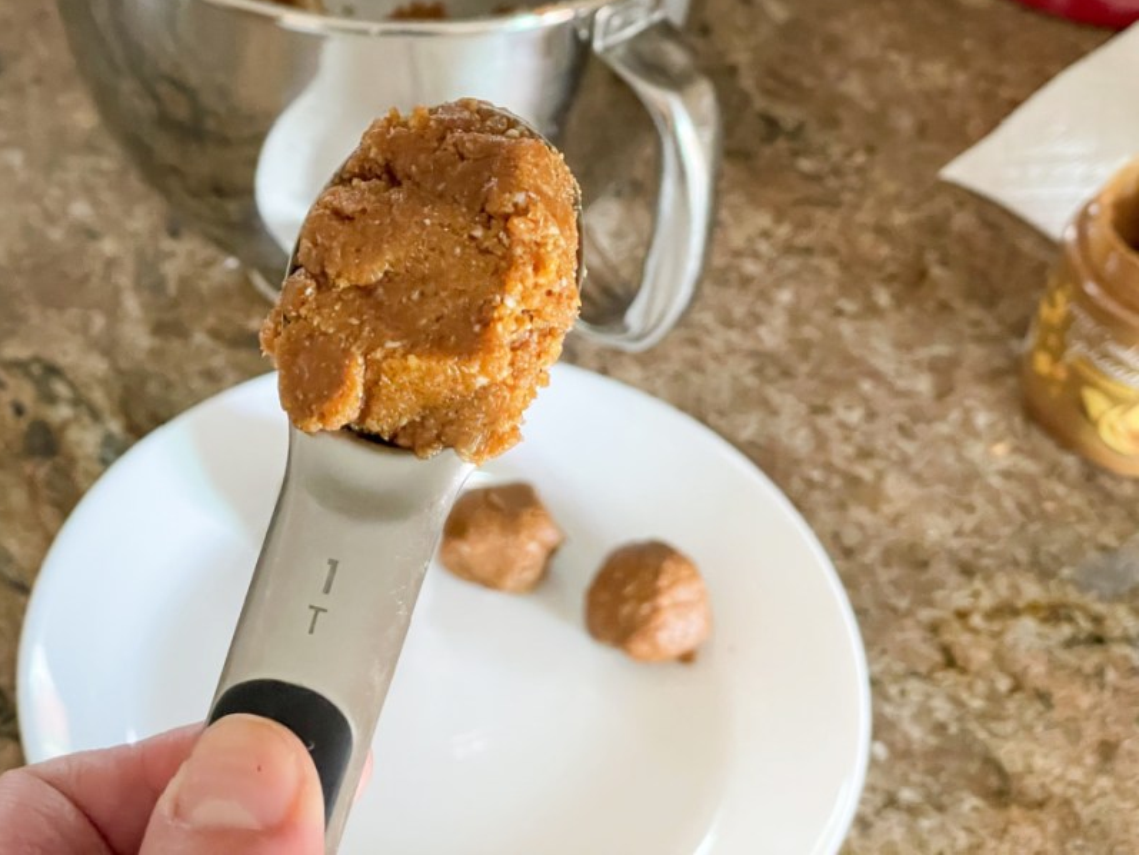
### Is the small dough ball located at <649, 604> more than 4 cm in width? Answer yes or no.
no

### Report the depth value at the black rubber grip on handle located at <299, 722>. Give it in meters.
roughly 0.336 m

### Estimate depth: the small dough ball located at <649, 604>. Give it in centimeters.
roughly 46.4 cm

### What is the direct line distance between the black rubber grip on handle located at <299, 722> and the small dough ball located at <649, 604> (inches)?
roughly 5.8 in

